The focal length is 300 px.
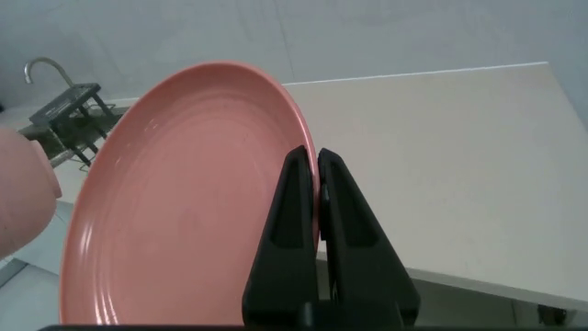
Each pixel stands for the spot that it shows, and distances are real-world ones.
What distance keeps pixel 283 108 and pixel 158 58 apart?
1.146 m

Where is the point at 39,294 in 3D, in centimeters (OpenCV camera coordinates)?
(-120.1, 62.1, 141.8)

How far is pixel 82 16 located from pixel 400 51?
3.618 ft

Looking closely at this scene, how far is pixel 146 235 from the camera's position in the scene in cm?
17.0

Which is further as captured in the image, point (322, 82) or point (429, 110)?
point (322, 82)

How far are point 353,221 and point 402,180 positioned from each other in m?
0.396

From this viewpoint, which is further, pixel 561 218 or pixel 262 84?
pixel 561 218

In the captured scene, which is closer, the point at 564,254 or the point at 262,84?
the point at 262,84

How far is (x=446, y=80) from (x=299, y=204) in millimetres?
679

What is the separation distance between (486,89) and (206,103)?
60.8cm

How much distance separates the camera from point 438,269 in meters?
0.333

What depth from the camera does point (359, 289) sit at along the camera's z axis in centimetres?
7.0

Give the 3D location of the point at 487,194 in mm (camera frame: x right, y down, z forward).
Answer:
(262, 39, 391)

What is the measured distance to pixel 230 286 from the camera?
137 mm

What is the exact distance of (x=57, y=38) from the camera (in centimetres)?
119.6

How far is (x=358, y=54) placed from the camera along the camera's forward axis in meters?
0.810

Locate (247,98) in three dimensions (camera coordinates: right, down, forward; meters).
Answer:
(-0.022, -0.034, 0.152)

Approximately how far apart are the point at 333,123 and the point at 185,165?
1.649 ft

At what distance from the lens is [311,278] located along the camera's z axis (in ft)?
0.232

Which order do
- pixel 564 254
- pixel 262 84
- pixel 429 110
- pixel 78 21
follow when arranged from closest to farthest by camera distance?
pixel 262 84, pixel 564 254, pixel 429 110, pixel 78 21

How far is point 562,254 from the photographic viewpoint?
0.308m

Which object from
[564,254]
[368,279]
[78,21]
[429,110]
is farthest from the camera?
[78,21]

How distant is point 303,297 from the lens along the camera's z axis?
6.7 centimetres
